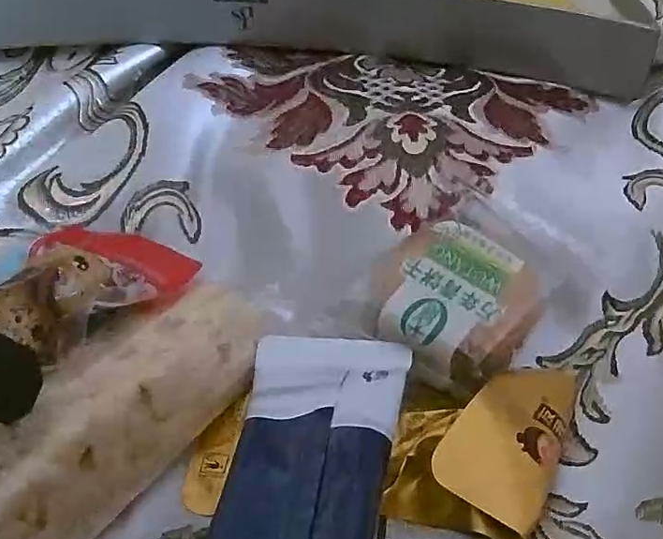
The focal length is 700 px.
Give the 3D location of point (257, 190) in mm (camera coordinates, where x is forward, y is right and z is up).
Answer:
(248, -26, 28)

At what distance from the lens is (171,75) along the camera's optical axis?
11.38 inches

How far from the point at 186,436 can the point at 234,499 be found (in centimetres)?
4.8

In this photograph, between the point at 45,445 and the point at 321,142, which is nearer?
the point at 45,445

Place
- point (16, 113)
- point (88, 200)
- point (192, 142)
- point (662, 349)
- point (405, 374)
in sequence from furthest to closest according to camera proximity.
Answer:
point (16, 113)
point (192, 142)
point (88, 200)
point (662, 349)
point (405, 374)

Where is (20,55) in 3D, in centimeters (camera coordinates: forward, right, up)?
(32.9, -15.7, 11.7)

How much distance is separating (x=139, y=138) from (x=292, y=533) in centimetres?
17.7

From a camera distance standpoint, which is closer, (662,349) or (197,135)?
(662,349)

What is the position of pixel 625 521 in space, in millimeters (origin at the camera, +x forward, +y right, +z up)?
(158, 76, -60)

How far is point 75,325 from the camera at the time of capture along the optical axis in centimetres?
17.8

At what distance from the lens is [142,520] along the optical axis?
157mm

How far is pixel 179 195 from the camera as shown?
24.2 centimetres

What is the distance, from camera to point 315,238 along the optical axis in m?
0.238

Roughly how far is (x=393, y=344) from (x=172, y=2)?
0.188 m

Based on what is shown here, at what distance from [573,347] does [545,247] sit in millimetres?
33

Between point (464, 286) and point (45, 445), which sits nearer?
point (45, 445)

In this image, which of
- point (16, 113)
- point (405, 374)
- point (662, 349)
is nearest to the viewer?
point (405, 374)

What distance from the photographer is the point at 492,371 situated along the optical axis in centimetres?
19.0

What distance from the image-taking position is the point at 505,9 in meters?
0.276

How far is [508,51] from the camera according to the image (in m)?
0.288

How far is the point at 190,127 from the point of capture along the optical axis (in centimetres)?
26.3

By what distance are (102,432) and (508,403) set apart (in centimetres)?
10.3

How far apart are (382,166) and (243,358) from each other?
9.4cm
